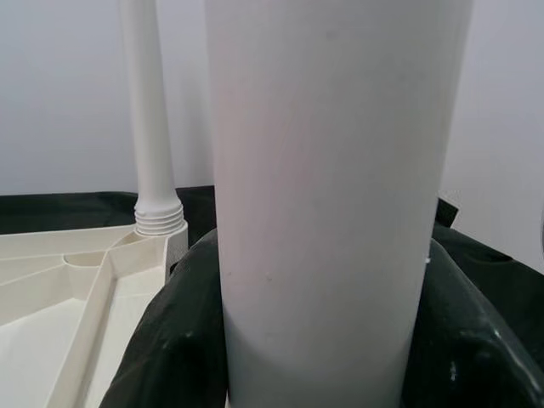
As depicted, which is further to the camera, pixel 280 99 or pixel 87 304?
pixel 87 304

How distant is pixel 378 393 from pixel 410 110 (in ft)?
0.160

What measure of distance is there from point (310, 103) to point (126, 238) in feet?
1.381

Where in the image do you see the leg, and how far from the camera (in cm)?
(327,169), 5.1 cm

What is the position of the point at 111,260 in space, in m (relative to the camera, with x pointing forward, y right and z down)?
(0.372, -0.175, 0.065)

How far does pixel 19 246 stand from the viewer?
0.357m

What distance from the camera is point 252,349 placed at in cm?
5.9

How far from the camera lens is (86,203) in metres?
0.452

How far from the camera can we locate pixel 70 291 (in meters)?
0.333

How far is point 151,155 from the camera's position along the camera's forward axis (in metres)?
0.426

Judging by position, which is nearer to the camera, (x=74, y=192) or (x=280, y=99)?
(x=280, y=99)

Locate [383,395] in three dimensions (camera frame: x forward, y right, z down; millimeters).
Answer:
(61, 20, 35)

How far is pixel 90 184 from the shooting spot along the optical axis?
0.446 meters

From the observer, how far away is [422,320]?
5.9 centimetres

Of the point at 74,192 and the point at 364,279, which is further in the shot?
the point at 74,192

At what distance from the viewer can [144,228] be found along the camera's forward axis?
1.412ft

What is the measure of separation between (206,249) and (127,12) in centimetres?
35.4

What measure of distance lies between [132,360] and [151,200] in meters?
0.417
